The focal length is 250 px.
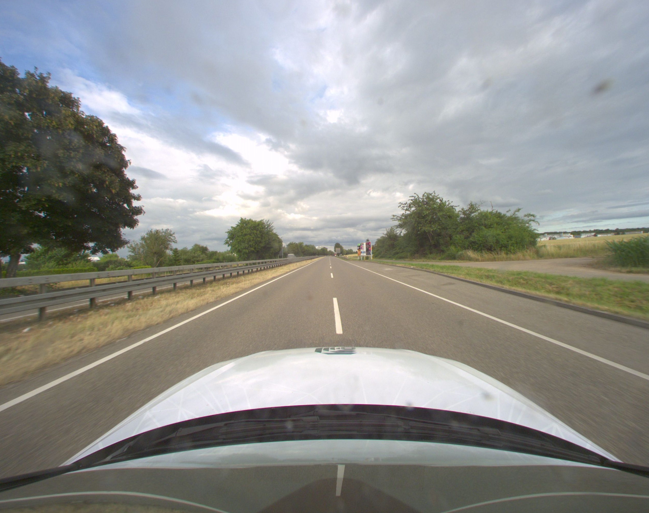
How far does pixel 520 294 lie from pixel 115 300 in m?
14.1

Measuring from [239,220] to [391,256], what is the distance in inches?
1435

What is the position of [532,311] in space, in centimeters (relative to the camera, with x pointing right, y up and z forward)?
(503, -131, 588)

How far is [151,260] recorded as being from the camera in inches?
1914

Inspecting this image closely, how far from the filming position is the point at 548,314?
5598mm

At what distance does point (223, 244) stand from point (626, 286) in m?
63.6

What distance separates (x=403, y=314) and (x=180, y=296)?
781cm

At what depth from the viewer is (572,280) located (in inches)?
348

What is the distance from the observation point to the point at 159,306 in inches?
292

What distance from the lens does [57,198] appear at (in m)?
14.8

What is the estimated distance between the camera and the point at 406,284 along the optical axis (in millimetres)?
11758

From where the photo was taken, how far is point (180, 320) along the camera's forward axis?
6064 millimetres

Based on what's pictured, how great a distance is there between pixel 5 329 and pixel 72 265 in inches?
1750

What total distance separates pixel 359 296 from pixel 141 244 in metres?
51.3

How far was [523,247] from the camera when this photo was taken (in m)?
23.9

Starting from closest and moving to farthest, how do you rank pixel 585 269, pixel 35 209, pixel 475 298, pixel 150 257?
pixel 475 298
pixel 585 269
pixel 35 209
pixel 150 257

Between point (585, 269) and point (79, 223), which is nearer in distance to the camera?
point (585, 269)

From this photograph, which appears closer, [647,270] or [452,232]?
[647,270]

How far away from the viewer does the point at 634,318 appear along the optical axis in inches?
182

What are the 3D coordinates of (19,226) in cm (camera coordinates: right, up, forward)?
(-1776, 172, 1513)

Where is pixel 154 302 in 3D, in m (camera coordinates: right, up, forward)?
(-5.53, -1.49, 8.38)

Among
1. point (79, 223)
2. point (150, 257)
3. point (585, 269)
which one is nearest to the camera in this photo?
point (585, 269)

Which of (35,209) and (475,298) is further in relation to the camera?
(35,209)
